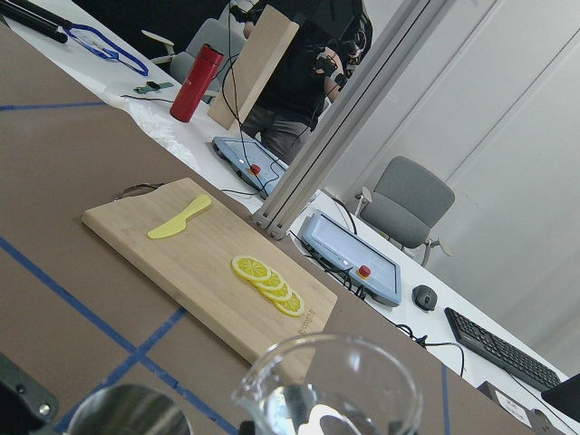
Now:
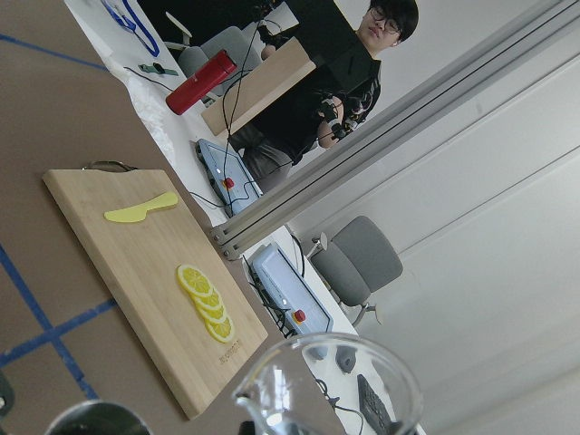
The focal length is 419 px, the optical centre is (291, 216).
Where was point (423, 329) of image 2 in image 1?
[495, 246]
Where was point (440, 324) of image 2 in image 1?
[511, 236]
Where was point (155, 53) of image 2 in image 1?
[145, 73]
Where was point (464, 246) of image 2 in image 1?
[510, 150]
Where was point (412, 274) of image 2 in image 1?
[466, 196]
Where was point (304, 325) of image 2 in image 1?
[371, 279]
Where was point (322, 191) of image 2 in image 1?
[342, 143]
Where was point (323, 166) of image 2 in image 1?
[334, 118]
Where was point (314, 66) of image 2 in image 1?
[298, 25]
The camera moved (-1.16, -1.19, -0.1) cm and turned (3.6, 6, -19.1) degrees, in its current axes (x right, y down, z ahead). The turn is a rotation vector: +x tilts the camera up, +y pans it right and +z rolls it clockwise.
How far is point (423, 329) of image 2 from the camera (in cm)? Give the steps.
Same point in image 1: (495, 246)
Lens distortion: small
Without the rotation = (495, 246) rotated by (-3.6, -6, 19.1) degrees = (422, 327)
Disparity in y = 327 - 329 = -2 px, too small to triangulate
Depth ≈ 263.0 cm
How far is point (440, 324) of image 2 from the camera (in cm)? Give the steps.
Same point in image 1: (511, 236)
Lens distortion: small
Without the rotation = (511, 236) rotated by (-3.6, -6, 19.1) degrees = (438, 322)
Disparity in x = 438 - 440 = -2 px, too small to triangulate
Depth ≈ 260.2 cm
